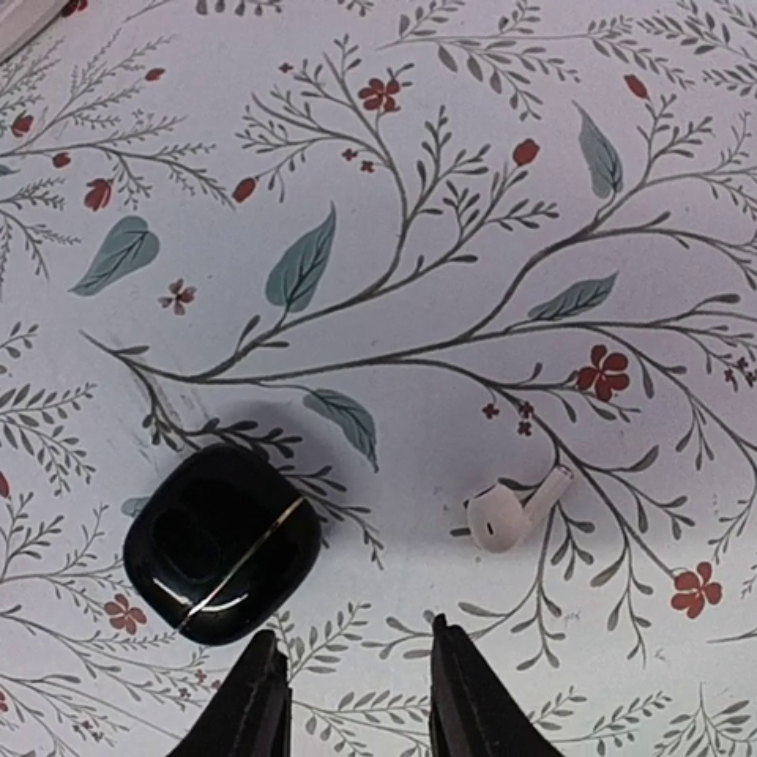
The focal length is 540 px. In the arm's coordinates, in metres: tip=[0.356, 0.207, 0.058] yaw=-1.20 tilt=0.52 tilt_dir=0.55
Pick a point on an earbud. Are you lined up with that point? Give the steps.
Earbud: pixel (500, 521)
Going straight down, the gripper lands at: (374, 574)
Gap right in the picture ~ 0.035 m
Gap up in the picture ~ 0.014 m
Picture right, in the arm's axes = (cos(yaw), sin(yaw)) = (cos(-1.20), sin(-1.20)) = (0.362, -0.932)
Picture up, in the arm's axes = (-sin(yaw), cos(yaw)) = (0.932, 0.362)
Move = gap right * picture right + gap up * picture up = 0.035 * (0.362, -0.932) + 0.014 * (0.932, 0.362) = (0.026, -0.028) m
New position = tip + move = (0.356, 0.207) + (0.026, -0.028) = (0.382, 0.179) m
Length of the move = sqrt(0.026**2 + (-0.028)**2) = 0.038 m
Lined up (within 0.02 m)? 0.038 >= 0.02, so no
